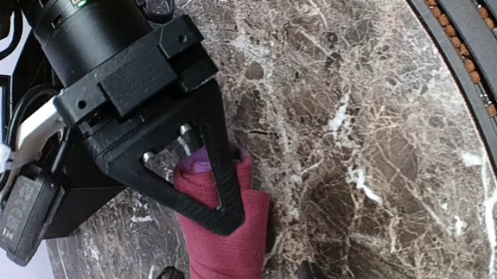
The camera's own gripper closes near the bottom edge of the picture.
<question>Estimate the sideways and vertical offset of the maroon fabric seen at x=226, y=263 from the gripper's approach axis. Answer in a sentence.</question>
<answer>To center the maroon fabric seen at x=226, y=263 on the tool axis, the gripper moves 0.8 centimetres left and 4.4 centimetres down.</answer>
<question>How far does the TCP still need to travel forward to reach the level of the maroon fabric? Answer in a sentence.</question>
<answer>The fingertips would draw level with the maroon fabric after a forward move of 4.2 centimetres.</answer>
